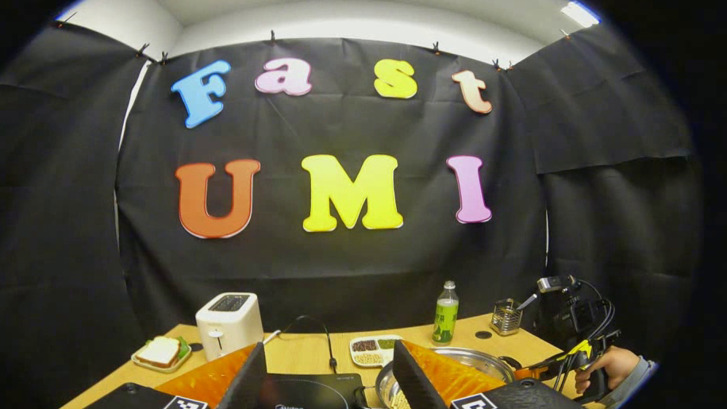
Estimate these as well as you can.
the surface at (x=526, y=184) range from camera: 0.875 metres
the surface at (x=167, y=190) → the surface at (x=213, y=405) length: 0.933 metres
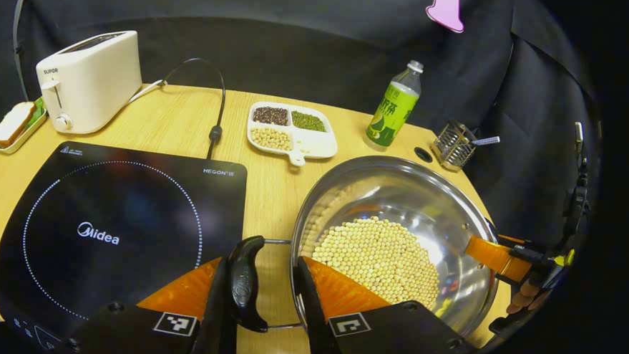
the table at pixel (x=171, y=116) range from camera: 0.325 metres
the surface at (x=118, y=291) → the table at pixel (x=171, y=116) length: 0.332 metres
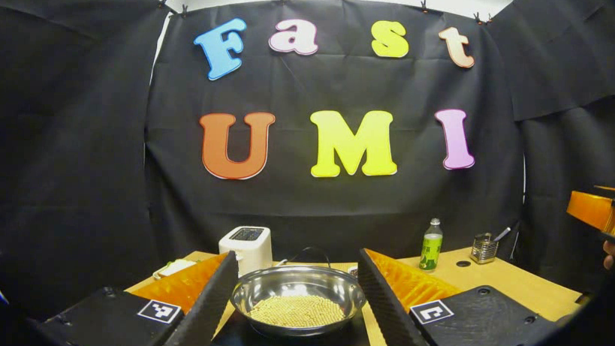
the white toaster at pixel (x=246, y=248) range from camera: 0.581 metres
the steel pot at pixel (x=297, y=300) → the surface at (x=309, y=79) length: 0.894 metres
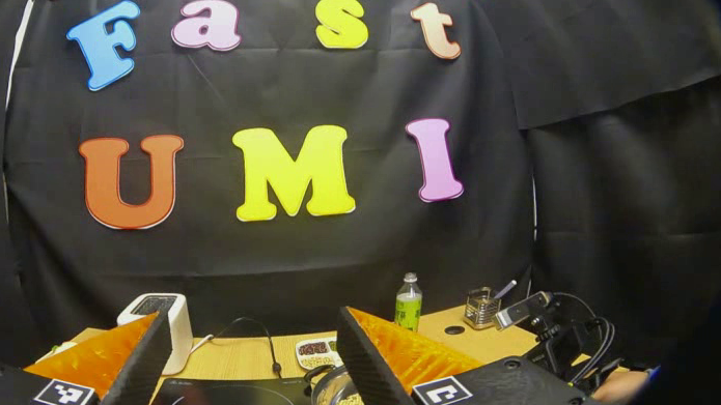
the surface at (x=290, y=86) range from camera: 0.917 metres
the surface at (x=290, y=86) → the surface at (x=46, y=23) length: 0.981 metres
